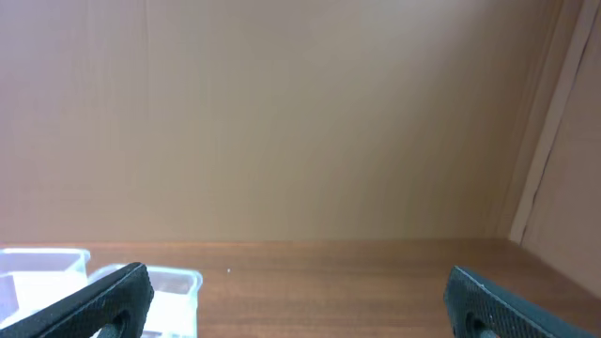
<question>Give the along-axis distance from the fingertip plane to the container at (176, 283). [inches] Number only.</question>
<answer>8.0</answer>
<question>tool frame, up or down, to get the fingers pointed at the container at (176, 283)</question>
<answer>down</answer>
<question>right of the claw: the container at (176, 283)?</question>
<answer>No.</answer>
